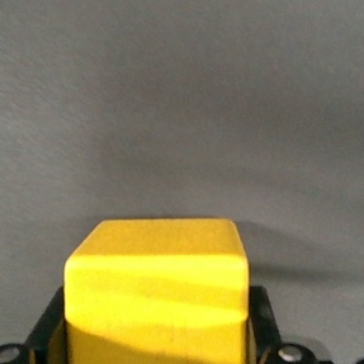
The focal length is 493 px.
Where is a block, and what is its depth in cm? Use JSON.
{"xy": [155, 307], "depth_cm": 13.1}
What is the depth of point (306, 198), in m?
0.19
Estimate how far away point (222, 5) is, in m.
0.19
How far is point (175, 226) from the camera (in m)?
0.17
